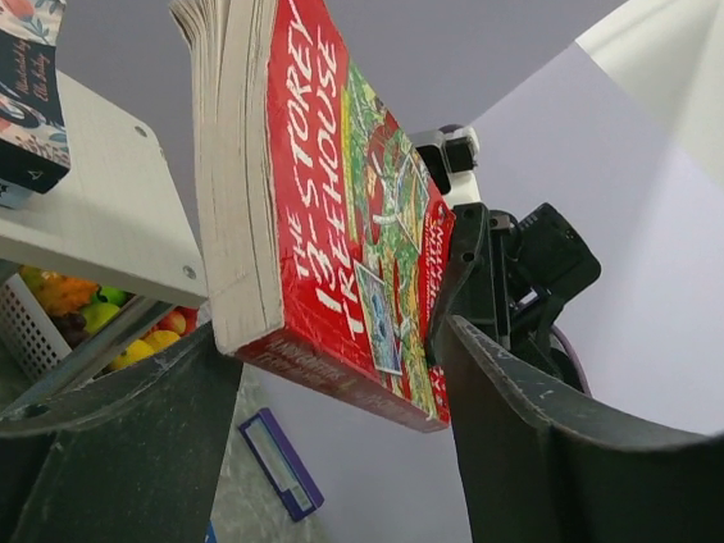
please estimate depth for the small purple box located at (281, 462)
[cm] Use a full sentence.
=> The camera sees the small purple box located at (281, 462) at a depth of 84.7 cm.
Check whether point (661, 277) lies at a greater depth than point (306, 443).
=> no
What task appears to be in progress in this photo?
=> Moving a book with a gripper
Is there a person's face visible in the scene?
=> No, there is no person's face visible in the scene.
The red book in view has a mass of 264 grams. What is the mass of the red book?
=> The red book has a mass of 264 grams.
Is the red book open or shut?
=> Shut
